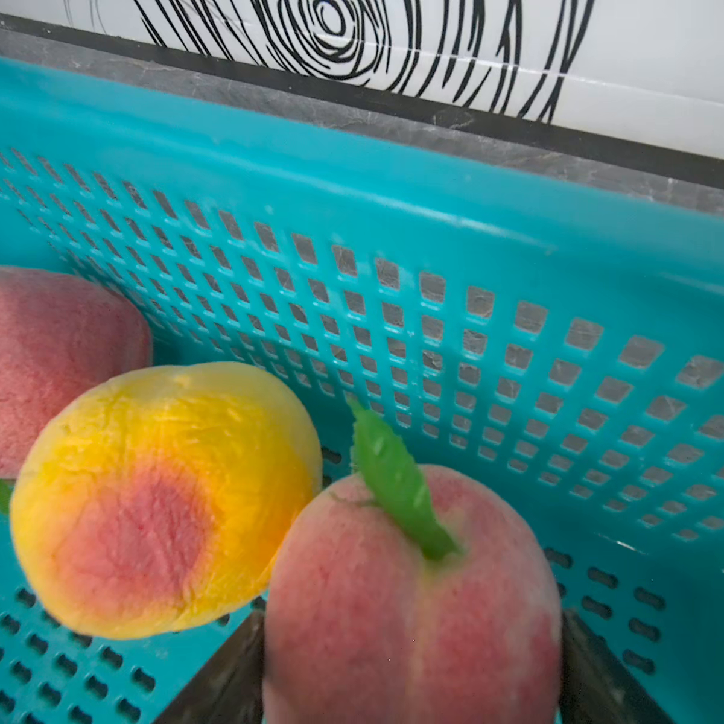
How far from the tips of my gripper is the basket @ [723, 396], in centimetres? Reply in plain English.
It's 7.5 cm.
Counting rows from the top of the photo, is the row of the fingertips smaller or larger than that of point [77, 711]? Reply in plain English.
The row number is smaller for the fingertips.
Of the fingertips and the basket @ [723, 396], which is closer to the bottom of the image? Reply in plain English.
The fingertips are closer to the bottom edge than the basket @ [723, 396].
